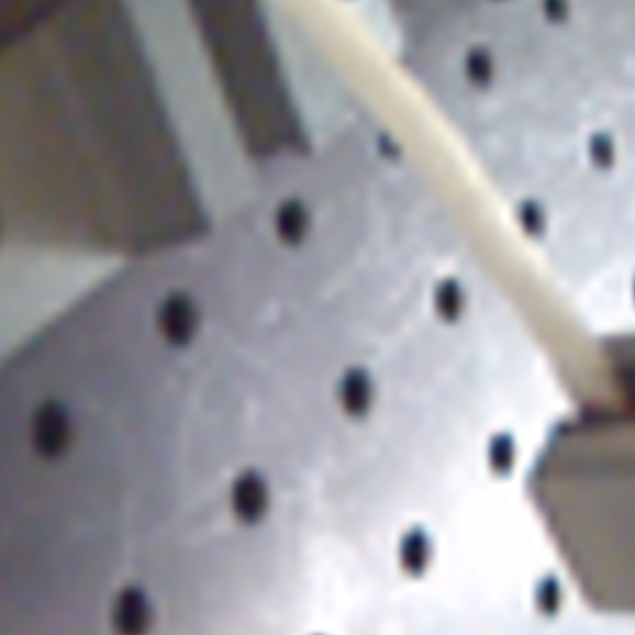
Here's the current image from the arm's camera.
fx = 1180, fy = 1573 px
Can you measure the fixture at [83, 105] to pixel [440, 27], in centimetres? 7.6 centimetres.
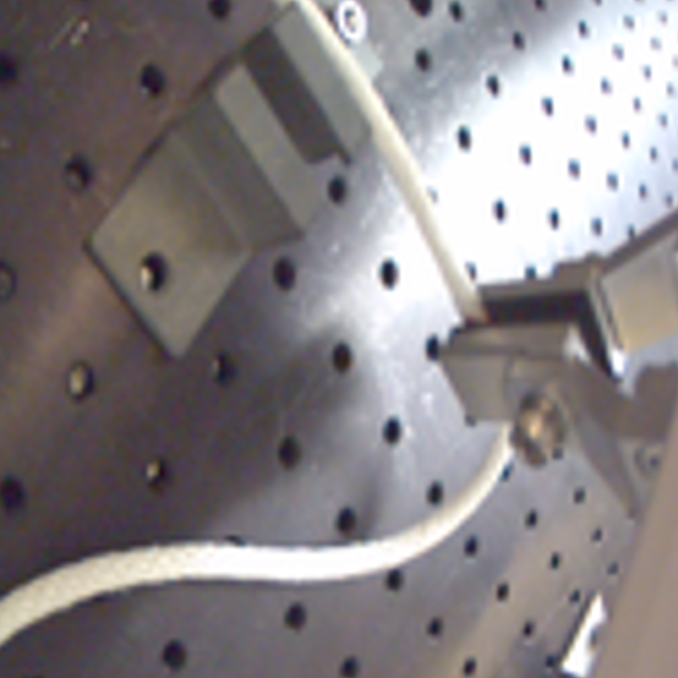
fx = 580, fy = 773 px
Can you measure the grey fixture at [237, 172] to pixel [84, 297], in centimetres? 3.9 centimetres.
